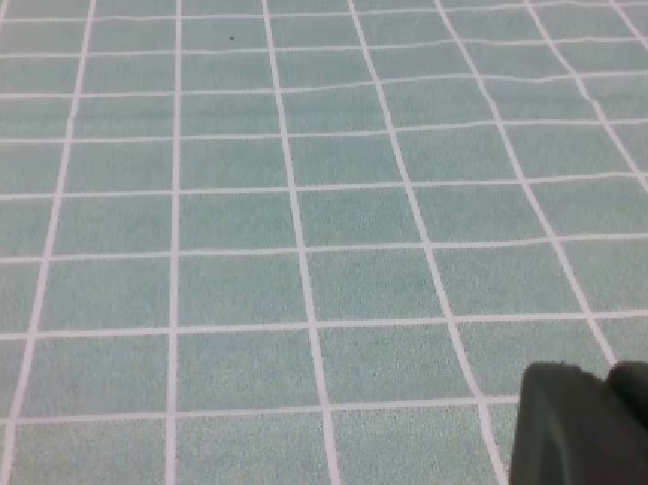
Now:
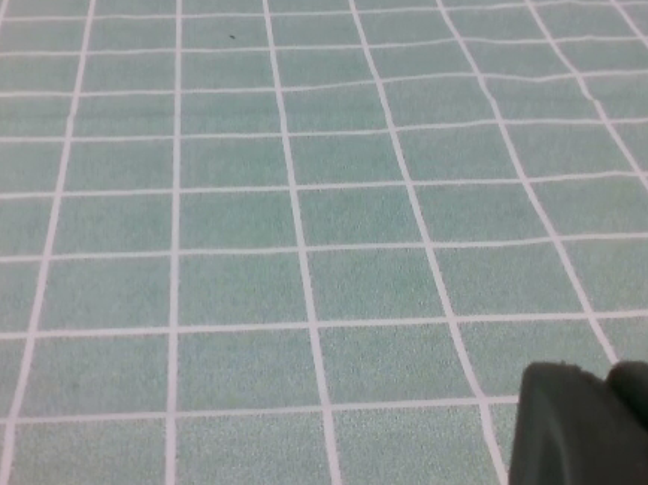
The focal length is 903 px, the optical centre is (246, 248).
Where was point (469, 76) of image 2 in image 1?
[468, 77]
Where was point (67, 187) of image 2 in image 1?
[67, 188]
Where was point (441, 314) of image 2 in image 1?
[439, 314]
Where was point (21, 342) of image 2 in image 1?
[21, 343]
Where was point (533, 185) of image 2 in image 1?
[532, 186]
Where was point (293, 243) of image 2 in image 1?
[292, 244]
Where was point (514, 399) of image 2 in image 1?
[513, 399]
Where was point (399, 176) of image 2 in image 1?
[398, 177]
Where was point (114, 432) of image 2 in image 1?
[114, 432]
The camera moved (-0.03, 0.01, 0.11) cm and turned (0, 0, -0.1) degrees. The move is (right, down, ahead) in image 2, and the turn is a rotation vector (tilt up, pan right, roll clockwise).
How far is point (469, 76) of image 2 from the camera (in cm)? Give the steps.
Match in image 1: (468, 77)
Lens distortion: small
With the camera's turn undone = (468, 77) rotated by (0, 0, 0.1) degrees = (468, 77)
Parallax in x = 468 - 469 = -1 px, too small to triangulate
Depth ≈ 42.5 cm
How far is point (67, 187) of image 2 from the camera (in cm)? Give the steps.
Match in image 1: (67, 188)
Lens distortion: small
With the camera's turn undone = (67, 188) rotated by (0, 0, 0.1) degrees = (67, 188)
Parallax in y = 188 - 187 = 1 px, too small to triangulate
Depth ≈ 36.1 cm
